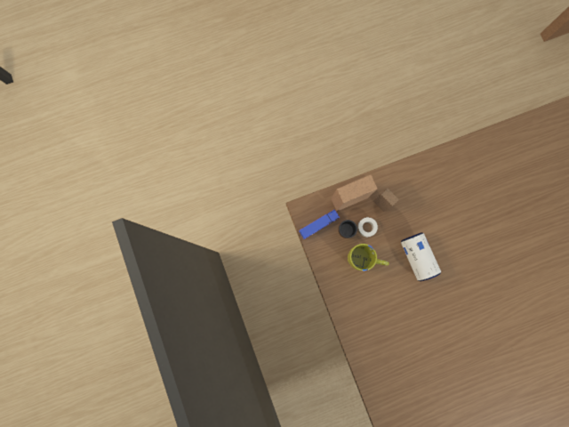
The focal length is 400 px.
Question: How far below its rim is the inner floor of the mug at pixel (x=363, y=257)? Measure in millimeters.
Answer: 71 mm

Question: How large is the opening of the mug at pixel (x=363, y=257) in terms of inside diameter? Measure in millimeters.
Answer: 66 mm

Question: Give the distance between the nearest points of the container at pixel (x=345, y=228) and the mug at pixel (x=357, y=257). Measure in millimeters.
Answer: 26 mm

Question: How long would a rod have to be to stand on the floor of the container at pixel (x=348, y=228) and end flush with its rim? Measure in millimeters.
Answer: 37 mm

